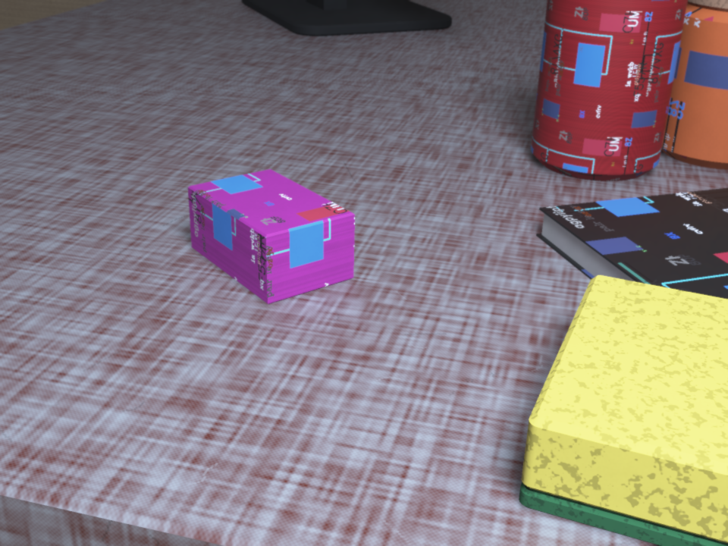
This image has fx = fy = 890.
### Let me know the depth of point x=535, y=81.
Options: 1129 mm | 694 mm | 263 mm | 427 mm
694 mm

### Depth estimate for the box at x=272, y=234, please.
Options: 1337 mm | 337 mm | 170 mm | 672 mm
337 mm

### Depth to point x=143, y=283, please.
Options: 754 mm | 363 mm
363 mm

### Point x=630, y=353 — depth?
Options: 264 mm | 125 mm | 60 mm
264 mm

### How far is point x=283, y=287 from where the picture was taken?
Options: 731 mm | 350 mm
350 mm

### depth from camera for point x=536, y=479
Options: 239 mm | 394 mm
239 mm

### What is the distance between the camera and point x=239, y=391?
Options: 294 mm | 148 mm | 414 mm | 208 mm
294 mm

